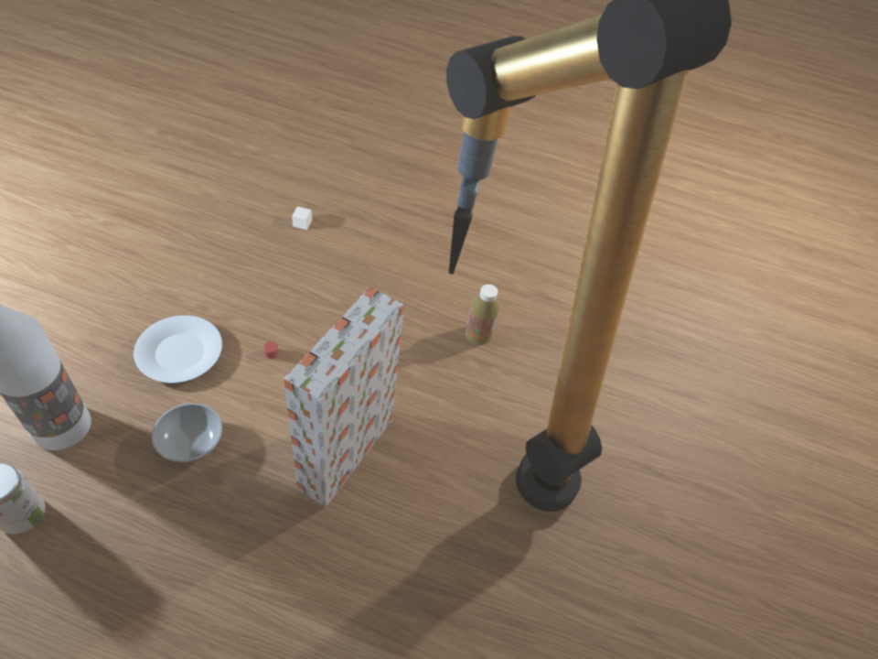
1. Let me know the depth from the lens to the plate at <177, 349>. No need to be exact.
121 cm
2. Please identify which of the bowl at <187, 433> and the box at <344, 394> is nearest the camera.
the box
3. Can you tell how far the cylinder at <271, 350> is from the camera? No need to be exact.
121 cm
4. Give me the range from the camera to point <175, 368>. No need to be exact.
119 cm
